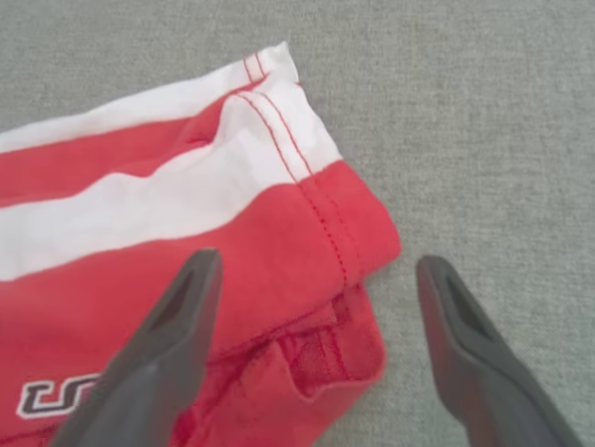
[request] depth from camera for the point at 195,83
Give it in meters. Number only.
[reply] 0.175
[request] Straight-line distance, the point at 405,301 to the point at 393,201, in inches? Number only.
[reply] 1.3
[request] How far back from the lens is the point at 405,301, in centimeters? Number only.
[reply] 14.2
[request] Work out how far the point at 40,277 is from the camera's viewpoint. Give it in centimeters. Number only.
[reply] 13.5
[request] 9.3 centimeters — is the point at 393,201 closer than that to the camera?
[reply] no
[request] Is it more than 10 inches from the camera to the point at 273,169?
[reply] no
